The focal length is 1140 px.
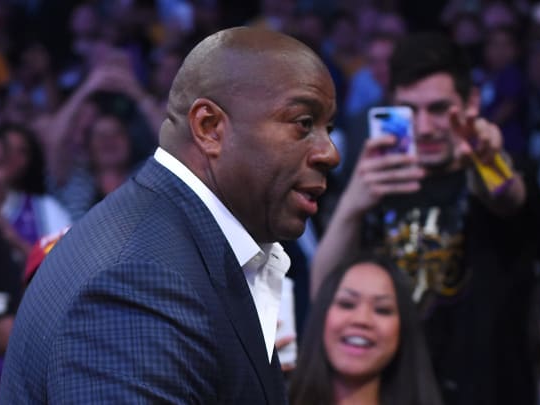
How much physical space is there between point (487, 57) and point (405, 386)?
15.9 feet

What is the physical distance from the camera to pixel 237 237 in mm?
1750

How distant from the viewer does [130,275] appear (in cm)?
153

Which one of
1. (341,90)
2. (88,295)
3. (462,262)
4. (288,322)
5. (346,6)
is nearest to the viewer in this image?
(88,295)

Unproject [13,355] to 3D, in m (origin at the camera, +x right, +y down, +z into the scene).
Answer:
(-0.38, 0.23, 1.69)

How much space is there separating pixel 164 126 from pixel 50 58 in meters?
8.05

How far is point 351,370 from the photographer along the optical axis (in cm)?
332

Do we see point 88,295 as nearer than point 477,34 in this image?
Yes

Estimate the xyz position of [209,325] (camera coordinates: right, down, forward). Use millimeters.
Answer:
(-83, 169, 1566)

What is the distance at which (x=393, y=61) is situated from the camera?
3.84 m

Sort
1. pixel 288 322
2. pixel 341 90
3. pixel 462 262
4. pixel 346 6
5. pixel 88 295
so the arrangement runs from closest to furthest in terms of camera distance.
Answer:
pixel 88 295 → pixel 288 322 → pixel 462 262 → pixel 341 90 → pixel 346 6

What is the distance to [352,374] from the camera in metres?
3.33

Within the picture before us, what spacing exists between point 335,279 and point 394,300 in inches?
7.8

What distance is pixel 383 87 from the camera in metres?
7.43

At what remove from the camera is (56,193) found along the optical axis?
5722 millimetres

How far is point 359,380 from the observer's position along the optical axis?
3.35 m

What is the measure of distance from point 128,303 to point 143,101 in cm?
471

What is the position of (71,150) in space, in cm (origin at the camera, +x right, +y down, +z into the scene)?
(-105, -27, 599)

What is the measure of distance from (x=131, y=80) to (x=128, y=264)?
4.92 m

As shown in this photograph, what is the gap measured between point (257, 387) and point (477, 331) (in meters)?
2.03

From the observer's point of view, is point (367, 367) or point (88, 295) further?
point (367, 367)

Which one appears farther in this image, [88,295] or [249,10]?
[249,10]

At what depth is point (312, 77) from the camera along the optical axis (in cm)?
175
